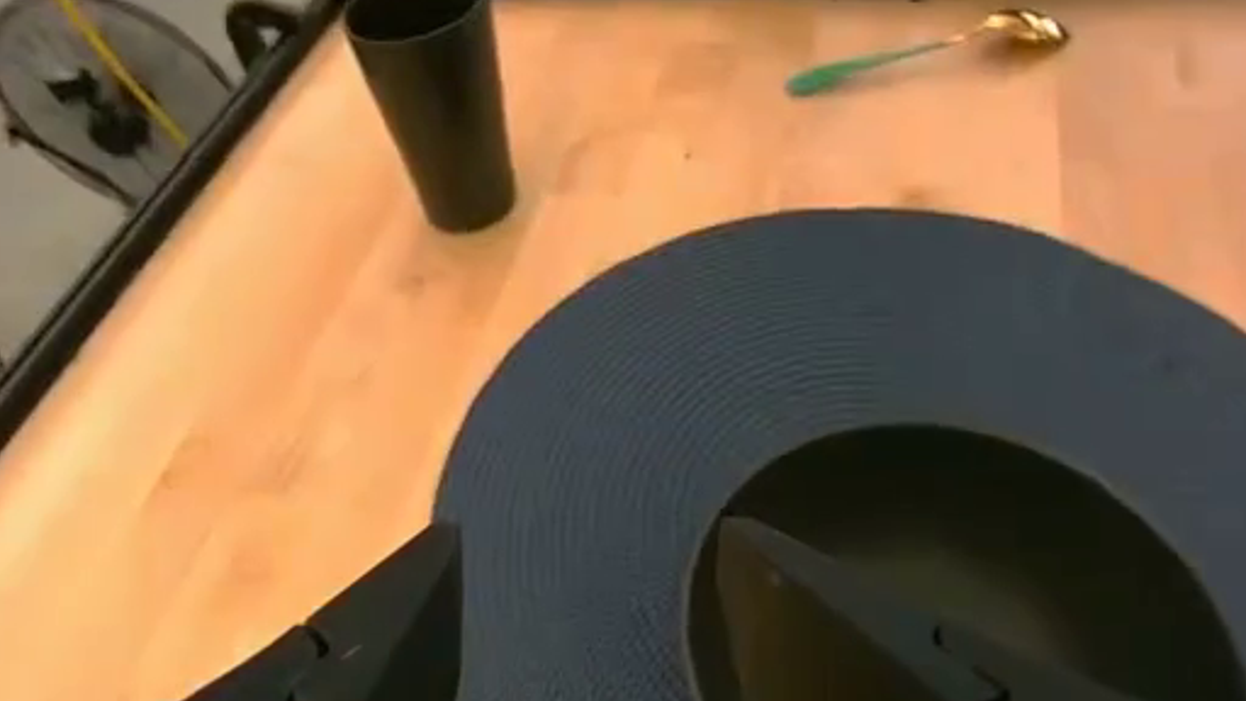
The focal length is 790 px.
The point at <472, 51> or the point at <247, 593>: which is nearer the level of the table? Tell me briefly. It's the point at <247, 593>.
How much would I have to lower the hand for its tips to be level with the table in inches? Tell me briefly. I'd estimate 8.7 inches.
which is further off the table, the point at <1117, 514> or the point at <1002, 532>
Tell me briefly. It's the point at <1117, 514>.
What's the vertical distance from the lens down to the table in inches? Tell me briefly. The camera is at 12.6 inches.
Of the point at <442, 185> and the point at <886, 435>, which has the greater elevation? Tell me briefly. It's the point at <886, 435>.
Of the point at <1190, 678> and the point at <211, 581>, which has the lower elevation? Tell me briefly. The point at <211, 581> is lower.
